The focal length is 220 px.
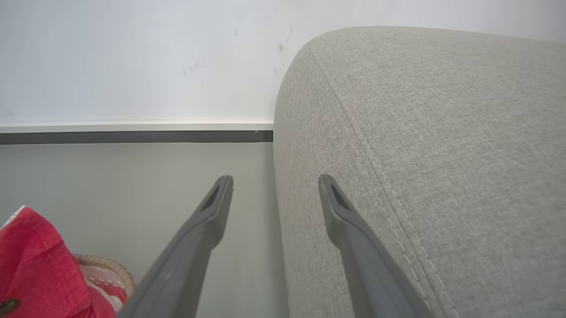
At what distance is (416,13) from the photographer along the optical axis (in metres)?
0.40

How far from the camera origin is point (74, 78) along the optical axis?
0.44 m

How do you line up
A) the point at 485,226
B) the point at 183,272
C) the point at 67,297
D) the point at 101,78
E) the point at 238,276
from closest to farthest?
the point at 183,272 → the point at 485,226 → the point at 67,297 → the point at 238,276 → the point at 101,78

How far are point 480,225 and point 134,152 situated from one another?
0.67 meters

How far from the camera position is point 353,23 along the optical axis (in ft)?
1.35

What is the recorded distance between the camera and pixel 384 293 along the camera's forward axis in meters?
0.06

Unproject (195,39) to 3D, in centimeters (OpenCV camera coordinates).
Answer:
(-17.3, -26.4, 41.2)

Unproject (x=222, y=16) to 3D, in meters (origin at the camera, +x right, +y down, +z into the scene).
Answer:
(-0.114, -0.293, 0.388)

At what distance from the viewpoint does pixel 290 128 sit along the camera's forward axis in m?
0.25

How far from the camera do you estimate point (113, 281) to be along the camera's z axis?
0.24 meters

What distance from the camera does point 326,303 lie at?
0.435 ft

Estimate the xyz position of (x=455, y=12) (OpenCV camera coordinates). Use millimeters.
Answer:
(339, -323, 404)

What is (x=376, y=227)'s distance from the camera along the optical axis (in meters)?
0.12

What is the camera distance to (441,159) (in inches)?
4.69

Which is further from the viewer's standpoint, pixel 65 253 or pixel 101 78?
pixel 101 78

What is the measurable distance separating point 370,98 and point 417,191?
87 mm

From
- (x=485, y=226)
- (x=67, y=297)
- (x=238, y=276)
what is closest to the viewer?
(x=485, y=226)

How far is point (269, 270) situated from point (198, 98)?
40.8 cm

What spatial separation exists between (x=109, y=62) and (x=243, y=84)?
0.907ft

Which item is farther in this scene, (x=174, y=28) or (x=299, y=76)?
(x=174, y=28)

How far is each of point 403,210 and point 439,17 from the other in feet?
1.68

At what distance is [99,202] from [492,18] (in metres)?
0.92
